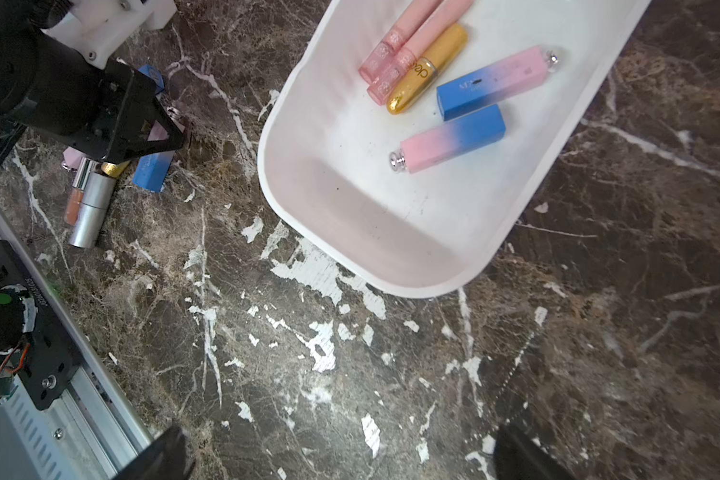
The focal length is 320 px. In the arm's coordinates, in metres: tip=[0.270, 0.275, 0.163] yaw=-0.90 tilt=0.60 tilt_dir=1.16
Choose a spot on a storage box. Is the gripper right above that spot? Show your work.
Storage box: pixel (355, 222)
Going straight down, the gripper lands at: (404, 315)
Error right in the picture ≈ -0.039 m
Error up in the picture ≈ 0.067 m
Picture right, in the arm's axes = (cos(yaw), sin(yaw)) = (cos(-0.90), sin(-0.90)) = (0.622, -0.783)
Picture up, in the arm's axes = (-sin(yaw), cos(yaw)) = (0.783, 0.622)
Move = error right · picture right + error up · picture up = -0.039 · (0.622, -0.783) + 0.067 · (0.783, 0.622) = (0.028, 0.072) m
Goal = tip + move = (0.270, 0.275) + (0.028, 0.072) = (0.298, 0.347) m
Length of the move = √(0.028² + 0.072²) = 0.077 m
Lined up (within 0.02 m)? 0.077 ≥ 0.02, so no
